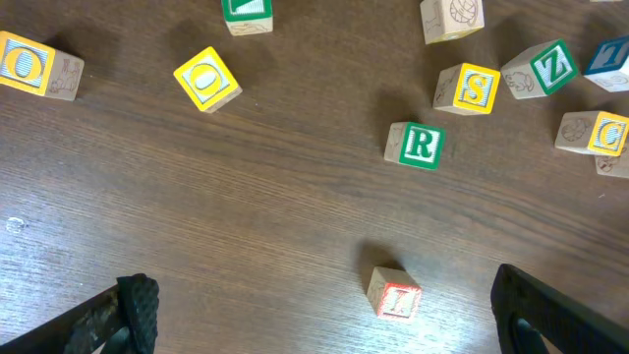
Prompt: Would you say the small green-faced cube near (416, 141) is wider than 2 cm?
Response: yes

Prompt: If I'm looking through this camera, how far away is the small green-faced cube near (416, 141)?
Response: 22.6 cm

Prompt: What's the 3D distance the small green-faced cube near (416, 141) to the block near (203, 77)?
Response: 15.0 cm

